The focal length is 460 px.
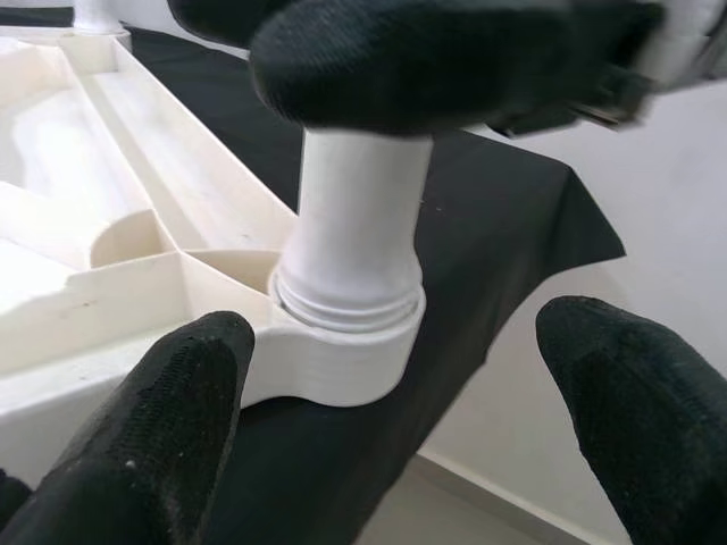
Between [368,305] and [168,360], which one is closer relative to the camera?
[168,360]

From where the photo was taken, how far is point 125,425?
0.06 metres

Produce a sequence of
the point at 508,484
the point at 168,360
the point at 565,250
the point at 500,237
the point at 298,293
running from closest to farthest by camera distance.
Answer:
1. the point at 168,360
2. the point at 298,293
3. the point at 500,237
4. the point at 565,250
5. the point at 508,484

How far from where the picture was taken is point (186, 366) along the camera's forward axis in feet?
0.24

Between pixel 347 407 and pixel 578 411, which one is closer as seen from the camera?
pixel 578 411

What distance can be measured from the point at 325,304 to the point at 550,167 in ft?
1.20

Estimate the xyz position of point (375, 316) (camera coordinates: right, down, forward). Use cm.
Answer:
(0.3, 1.7, 18.0)

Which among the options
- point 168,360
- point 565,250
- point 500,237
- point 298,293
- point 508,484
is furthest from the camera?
point 508,484

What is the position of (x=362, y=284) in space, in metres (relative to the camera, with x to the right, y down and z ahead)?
(-0.002, 0.005, 0.174)

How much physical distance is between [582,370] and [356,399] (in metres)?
0.13

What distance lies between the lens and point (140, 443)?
6.1 centimetres

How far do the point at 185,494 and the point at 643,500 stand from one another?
67mm

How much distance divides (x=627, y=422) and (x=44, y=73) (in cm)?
53.4

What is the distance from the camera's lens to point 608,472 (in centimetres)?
7.6

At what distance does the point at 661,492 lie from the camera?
65 millimetres

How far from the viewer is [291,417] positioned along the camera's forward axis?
0.605 feet

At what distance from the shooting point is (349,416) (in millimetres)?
198

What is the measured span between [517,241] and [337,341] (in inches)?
9.21

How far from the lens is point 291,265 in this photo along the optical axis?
17.7cm

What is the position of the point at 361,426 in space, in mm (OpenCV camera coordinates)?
(-3, 68, 201)

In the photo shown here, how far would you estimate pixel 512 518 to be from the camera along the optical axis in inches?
32.97

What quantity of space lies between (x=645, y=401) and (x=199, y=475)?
69 mm

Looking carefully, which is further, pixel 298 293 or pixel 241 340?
pixel 298 293
